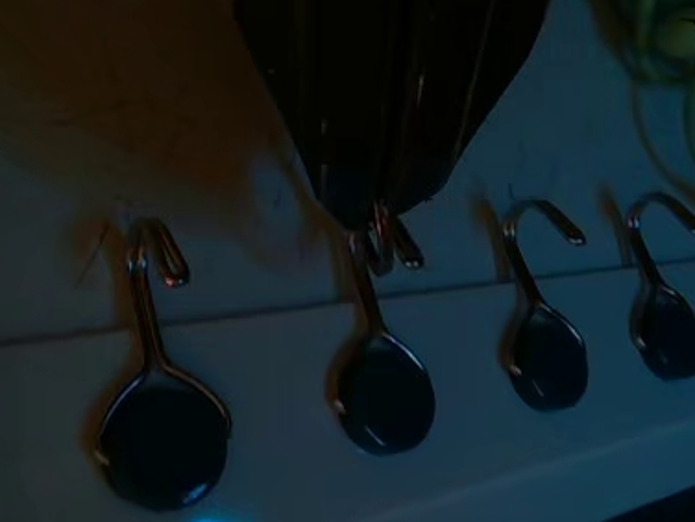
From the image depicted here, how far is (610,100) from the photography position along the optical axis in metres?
0.17

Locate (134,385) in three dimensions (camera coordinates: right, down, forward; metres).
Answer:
(-0.031, 0.018, 0.104)

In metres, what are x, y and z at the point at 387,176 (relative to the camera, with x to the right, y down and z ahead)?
(0.005, -0.010, 0.091)

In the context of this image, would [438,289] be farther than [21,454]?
Yes

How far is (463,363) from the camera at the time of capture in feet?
0.42

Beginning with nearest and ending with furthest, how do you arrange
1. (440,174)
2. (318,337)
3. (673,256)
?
(440,174)
(318,337)
(673,256)

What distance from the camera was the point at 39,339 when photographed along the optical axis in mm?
97

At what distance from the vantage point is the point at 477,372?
0.427 feet

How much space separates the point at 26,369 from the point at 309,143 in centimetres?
4.9

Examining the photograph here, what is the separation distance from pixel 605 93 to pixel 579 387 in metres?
0.07

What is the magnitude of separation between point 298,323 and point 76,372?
0.121ft

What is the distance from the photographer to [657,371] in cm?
15.3

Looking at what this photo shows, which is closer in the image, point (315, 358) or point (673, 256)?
point (315, 358)

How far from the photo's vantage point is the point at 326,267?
12.6 cm

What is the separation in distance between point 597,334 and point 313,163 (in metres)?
0.08

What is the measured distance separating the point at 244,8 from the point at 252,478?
2.64 inches

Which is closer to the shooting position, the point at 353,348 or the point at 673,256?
the point at 353,348

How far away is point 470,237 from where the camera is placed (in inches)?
5.40

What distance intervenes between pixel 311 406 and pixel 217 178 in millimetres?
40

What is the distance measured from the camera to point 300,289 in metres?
0.12

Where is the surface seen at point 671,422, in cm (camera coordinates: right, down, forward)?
(6.6, 3.3, 15.2)

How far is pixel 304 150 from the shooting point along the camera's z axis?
8.7cm

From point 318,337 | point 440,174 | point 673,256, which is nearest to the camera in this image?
point 440,174
